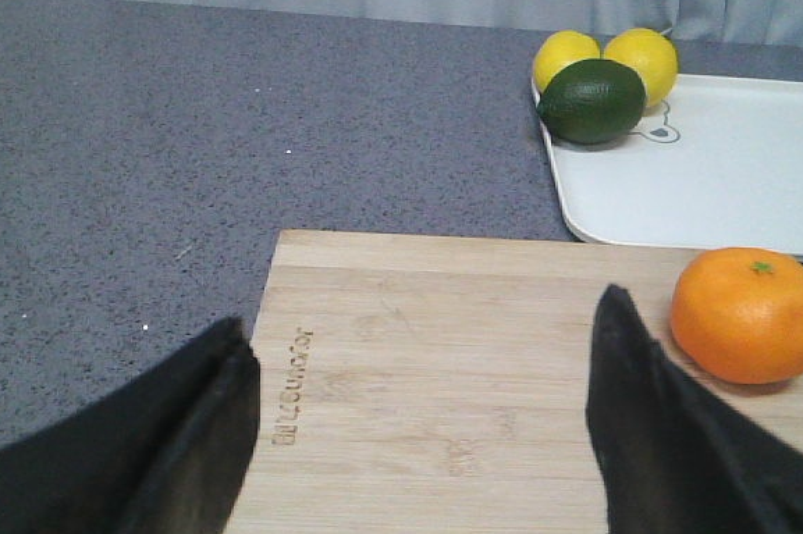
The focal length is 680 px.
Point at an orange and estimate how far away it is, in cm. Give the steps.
Location: (749, 309)
Edge pixels: (749, 248), (749, 383)
Span in the image = 383 - 248 = 135 px
Real span ≈ 6.8 cm
Depth = focal length · real span / span in the image = 680 · 6.8 / 135 = 34.3 cm
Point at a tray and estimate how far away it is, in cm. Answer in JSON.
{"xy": [764, 163], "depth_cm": 56.1}
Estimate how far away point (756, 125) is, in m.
0.610
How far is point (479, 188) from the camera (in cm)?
50.4
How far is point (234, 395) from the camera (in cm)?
9.7
